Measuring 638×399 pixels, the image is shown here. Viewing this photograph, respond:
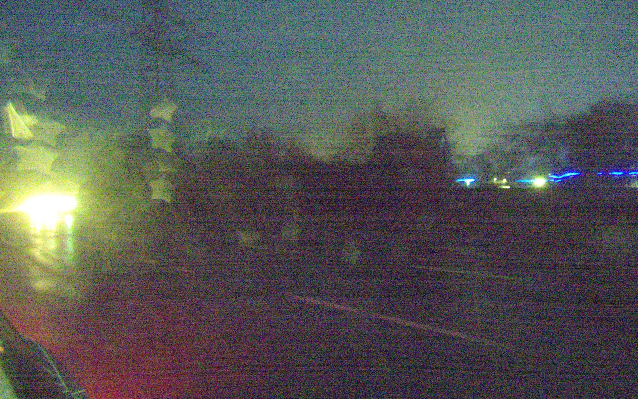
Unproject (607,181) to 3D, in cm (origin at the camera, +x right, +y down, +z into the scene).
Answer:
(1664, -93, 1880)

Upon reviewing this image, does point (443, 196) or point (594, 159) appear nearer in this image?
point (594, 159)

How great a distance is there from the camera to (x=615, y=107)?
19.4 metres

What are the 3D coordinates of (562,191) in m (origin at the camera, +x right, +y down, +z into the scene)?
(14.98, -0.39, 20.00)

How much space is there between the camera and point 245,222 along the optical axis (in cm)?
2681

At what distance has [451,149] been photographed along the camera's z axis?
24.0 meters

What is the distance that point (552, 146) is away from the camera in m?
20.3

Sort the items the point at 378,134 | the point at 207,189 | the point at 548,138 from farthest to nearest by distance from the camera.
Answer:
the point at 207,189
the point at 378,134
the point at 548,138

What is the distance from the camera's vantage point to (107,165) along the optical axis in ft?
225

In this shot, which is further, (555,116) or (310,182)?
(310,182)

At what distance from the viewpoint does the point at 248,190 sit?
3431 cm

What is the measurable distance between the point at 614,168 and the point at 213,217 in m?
32.1

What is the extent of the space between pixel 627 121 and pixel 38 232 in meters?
34.0

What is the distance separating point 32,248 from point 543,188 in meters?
25.8

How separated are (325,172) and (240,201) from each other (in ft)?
34.6

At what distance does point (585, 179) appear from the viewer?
19.5m

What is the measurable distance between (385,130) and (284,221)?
41.5ft

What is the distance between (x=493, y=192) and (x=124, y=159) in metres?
69.5

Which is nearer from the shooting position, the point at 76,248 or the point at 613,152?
the point at 76,248

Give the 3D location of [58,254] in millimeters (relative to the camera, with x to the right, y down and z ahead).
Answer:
(-8174, 1746, 10614)

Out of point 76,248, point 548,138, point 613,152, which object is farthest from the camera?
point 548,138

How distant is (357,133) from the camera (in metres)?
28.4

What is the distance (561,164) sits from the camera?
1997 cm
